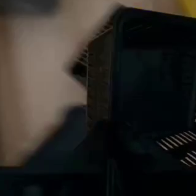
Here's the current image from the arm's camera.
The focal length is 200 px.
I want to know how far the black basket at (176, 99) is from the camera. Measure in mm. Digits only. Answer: 192
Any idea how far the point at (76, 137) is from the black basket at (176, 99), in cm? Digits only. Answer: 17.9
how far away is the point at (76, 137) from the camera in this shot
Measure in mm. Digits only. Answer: 319
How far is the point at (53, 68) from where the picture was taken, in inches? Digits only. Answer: 12.6
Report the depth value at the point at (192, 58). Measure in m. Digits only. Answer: 0.191
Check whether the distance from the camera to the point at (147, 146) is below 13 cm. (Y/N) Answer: Y
